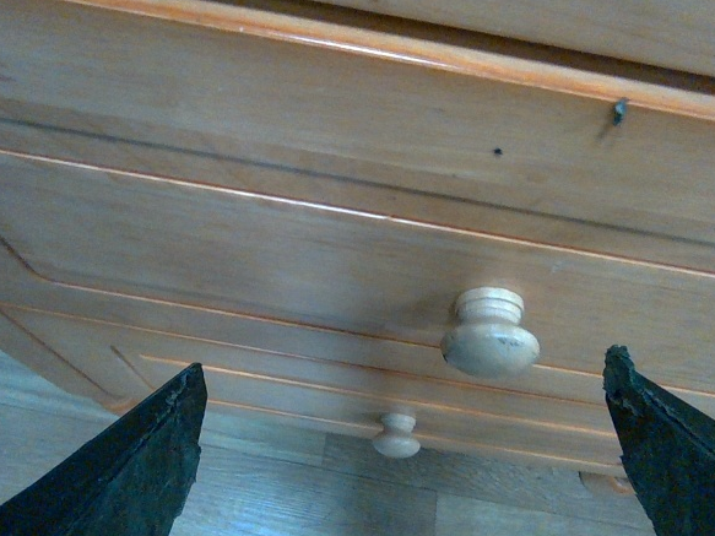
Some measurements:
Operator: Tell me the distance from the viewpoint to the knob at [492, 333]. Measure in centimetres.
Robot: approx. 11.4 centimetres
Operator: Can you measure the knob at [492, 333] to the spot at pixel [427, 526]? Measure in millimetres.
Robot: approx. 352 millimetres
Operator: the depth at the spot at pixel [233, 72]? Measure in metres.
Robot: approx. 0.076 metres
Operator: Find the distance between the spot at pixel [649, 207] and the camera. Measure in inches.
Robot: approx. 3.5 inches
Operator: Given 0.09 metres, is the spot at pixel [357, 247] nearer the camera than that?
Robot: no
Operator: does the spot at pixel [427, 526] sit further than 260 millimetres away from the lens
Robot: yes
